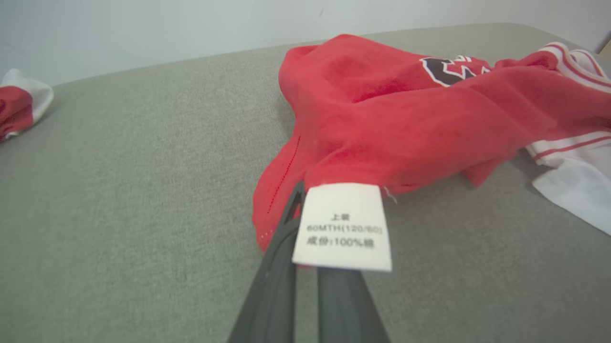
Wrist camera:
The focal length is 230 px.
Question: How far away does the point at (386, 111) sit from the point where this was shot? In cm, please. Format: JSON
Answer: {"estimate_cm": 12.8}

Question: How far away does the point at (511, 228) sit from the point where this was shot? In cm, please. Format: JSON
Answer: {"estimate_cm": 16.3}

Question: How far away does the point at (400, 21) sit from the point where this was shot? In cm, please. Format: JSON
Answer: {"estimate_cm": 57.3}

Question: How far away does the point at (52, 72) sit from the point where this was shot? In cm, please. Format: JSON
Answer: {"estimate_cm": 42.8}

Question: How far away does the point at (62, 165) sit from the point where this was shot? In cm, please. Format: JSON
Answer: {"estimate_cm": 20.0}

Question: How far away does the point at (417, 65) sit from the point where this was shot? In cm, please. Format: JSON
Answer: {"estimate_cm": 17.8}

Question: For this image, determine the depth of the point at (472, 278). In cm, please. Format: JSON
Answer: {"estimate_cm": 14.4}

